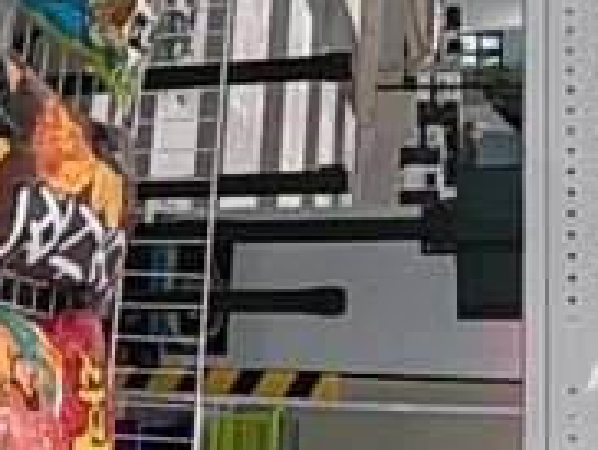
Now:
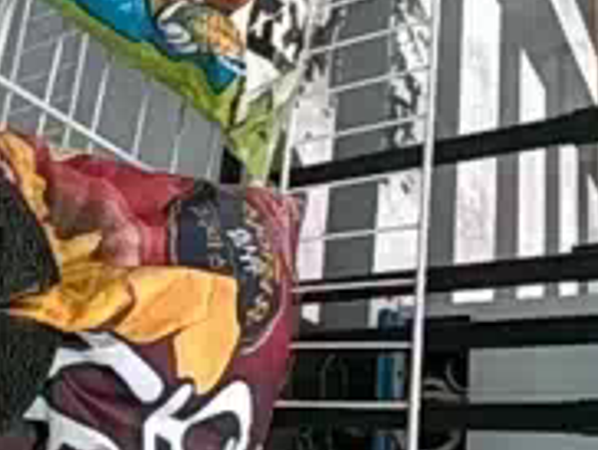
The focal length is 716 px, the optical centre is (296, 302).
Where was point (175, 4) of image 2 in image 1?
[97, 23]
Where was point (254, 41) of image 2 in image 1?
[132, 40]
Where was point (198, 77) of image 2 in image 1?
[102, 59]
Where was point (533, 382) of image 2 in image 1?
[285, 277]
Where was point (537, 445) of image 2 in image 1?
[285, 328]
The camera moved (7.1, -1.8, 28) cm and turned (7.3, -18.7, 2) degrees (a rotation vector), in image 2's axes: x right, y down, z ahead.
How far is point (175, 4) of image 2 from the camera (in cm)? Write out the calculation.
Match in image 1: (97, 23)
Lens distortion: small
With the camera's turn undone = (97, 23) rotated by (-7.3, 18.7, -2) degrees = (331, 135)
Disparity in x = 331 - 175 = 156 px
Pixels from centre = 331 - 296 = 35 px
Depth = (focal length · move right - pixels from centre · move ahead) / disparity = (716 · 7.1 - 35 · 28) / 156 = (5083.6 - 980) / 156 = 4103.6 / 156 = 26.3 cm
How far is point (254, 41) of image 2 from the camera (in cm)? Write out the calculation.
Match in image 1: (132, 40)
Lens distortion: small
With the camera's turn undone = (132, 40) rotated by (-7.3, 18.7, -2) degrees = (364, 146)
Disparity in x = 364 - 254 = 110 px
Pixels from centre = 364 - 296 = 68 px
Depth = (focal length · move right - pixels from centre · move ahead) / disparity = (716 · 7.1 - 68 · 28) / 110 = (5083.6 - 1904) / 110 = 3179.6 / 110 = 28.9 cm
